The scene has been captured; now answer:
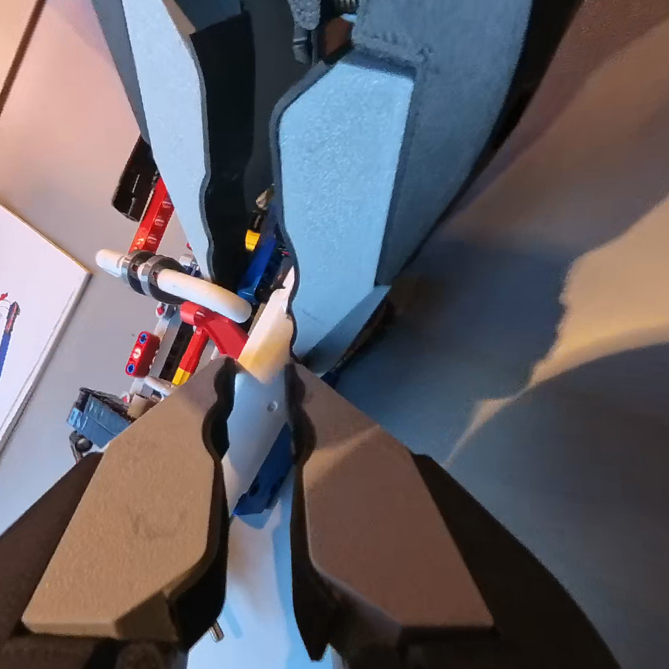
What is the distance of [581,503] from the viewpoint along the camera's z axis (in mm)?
143

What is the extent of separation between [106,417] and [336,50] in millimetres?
139

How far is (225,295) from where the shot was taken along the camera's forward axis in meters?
0.15

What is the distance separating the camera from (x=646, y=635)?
126 millimetres

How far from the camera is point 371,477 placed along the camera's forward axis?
0.289 ft

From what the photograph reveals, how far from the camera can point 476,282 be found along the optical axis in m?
0.18

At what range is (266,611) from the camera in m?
0.17

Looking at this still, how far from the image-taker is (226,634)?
169 mm

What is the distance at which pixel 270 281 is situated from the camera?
0.16 metres

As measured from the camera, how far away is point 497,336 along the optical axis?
0.17 metres

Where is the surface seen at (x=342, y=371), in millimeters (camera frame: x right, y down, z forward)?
(2, 17, 188)

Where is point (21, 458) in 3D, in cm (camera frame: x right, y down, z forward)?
(-20.2, 8.0, 25.7)

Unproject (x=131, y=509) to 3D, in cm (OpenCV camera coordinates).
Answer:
(-3.6, 3.1, 7.3)
